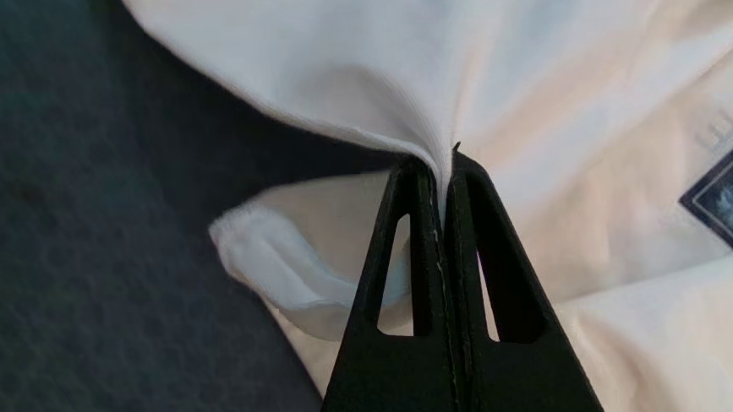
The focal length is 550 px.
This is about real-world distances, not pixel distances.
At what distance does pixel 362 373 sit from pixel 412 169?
51 mm

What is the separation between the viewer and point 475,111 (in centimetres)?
14.0

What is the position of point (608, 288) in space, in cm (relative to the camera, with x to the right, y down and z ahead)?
(8.6, 2.9, 19.3)

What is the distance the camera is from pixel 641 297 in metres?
0.193

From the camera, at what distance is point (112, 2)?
0.496ft

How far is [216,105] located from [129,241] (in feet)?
0.149

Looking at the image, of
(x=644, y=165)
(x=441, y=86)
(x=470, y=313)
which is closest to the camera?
(x=470, y=313)

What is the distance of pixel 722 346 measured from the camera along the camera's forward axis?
202 mm

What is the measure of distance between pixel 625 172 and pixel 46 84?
0.190 meters

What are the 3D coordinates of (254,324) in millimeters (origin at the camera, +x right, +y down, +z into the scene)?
(-32, 34, 158)

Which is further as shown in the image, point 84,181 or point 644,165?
point 644,165

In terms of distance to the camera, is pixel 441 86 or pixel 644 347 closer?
pixel 441 86

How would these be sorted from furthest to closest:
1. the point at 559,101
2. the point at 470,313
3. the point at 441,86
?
1. the point at 559,101
2. the point at 441,86
3. the point at 470,313

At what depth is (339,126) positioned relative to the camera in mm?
134

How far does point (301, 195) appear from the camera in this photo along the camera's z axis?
0.156 meters

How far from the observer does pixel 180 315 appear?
0.152 m

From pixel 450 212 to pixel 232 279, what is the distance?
0.251 ft

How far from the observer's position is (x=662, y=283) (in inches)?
7.73

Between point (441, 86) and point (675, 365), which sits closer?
point (441, 86)

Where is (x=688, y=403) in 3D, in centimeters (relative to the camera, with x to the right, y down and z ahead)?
(11.5, 7.0, 19.2)

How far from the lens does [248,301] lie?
0.159 meters

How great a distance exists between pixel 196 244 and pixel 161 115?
0.038 m

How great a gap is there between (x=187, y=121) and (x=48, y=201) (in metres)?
0.041
